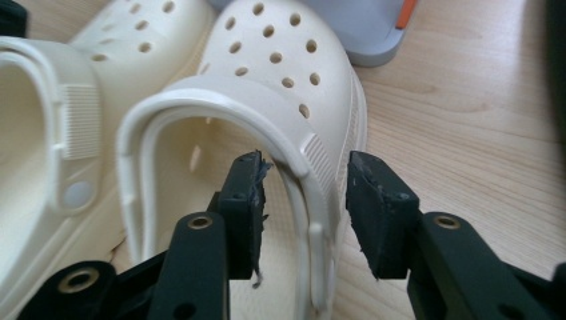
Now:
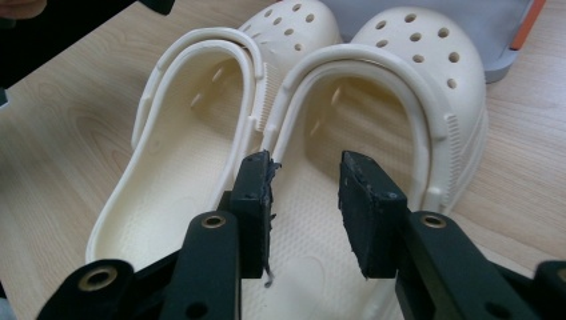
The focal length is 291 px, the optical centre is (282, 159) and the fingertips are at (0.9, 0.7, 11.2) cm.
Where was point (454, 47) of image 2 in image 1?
[309, 34]
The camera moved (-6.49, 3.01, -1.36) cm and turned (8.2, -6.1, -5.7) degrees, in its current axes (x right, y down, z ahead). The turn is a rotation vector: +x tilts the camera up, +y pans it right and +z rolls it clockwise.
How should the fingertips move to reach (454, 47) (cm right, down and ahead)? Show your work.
In image 1: (309, 34)
Lens distortion: small
Corrected for the turn = (309, 34) rotated by (-8.2, 6.1, 5.7) degrees = (349, 84)
Disparity in x = 349 − 454 = -105 px
Pixels from centre = 349 − 282 = 67 px
Depth = (focal length × move right − pixels from centre × move ahead) / disparity = (291 × (-6.49) − 67 × (-1.36)) / (-105) = (-1888.59 − (-91.12)) / (-105) = -1797.47 / (-105) = 17.1 cm
Right of the camera ≈ 10.2 cm
Down from the camera ≈ -6.7 cm
Offset = (right, down, depth) − fingertips = (10.2, -6.7, 17.1) − (0.9, 0.7, 11.2) = (9.3, -7.4, 5.9) cm
Between the fingers? no
